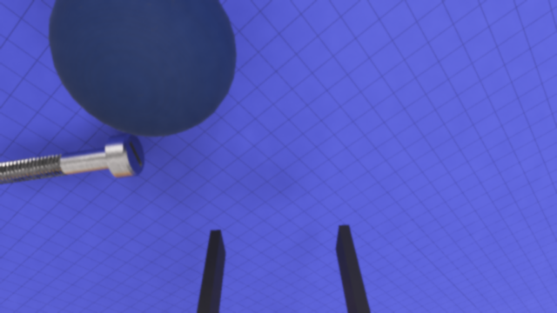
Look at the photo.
[INFO] the bolt at pixel (114, 156) distance from the ball at pixel (144, 61): 56 mm
[INFO] the spot at (285, 223) distance to camera: 153 mm
[INFO] measured depth of the bolt at pixel (114, 156): 105 mm
[INFO] distance camera to the ball at pixel (144, 61): 61 mm
